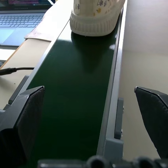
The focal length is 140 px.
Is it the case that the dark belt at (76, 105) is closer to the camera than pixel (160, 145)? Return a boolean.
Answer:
False
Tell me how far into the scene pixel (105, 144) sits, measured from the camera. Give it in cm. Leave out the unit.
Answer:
10.1
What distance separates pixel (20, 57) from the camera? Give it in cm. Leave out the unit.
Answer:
27.0
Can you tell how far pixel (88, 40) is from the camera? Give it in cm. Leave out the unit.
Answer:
18.5
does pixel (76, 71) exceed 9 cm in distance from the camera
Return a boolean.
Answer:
True
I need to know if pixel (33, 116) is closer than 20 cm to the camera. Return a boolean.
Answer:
True
